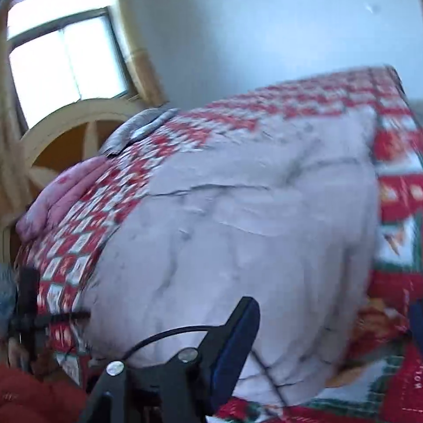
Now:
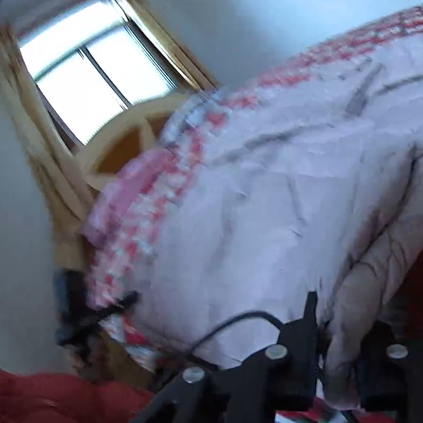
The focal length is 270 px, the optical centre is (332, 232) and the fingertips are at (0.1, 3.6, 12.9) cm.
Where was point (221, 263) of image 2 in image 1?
[168, 292]
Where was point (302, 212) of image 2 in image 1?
[240, 261]
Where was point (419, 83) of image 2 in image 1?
[346, 166]
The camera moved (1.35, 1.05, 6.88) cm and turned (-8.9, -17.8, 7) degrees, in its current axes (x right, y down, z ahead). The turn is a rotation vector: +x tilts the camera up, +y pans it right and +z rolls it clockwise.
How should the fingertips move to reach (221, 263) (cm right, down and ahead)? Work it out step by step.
Match in image 1: (168, 292)
Lens distortion: too large to triangulate
Estimated depth ~ 23.7 cm
Right of the camera ~ -10.3 cm
Down from the camera ~ 2.9 cm
From the fingertips = (right, down, depth) - fingertips = (-10.3, 2.9, 23.7) - (0.1, 3.6, 12.9) = (-10.4, -0.7, 10.8) cm
Would the fingertips close on that exact spot? no
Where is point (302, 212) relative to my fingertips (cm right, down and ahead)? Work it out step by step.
Match in image 1: (240, 261)
Lens distortion: too large to triangulate
Estimated depth ~ 20.9 cm
Right of the camera = (x - centre x) * depth / focal length = (302 - 332) * 20.9 / 270 = -2.3 cm
Down from the camera = (y - centre y) * depth / focal length = (212 - 232) * 20.9 / 270 = -1.5 cm
From the fingertips = (right, down, depth) - fingertips = (-2.3, -1.5, 20.9) - (0.1, 3.6, 12.9) = (-2.4, -5.1, 8.0) cm
Would the fingertips close on that exact spot? no
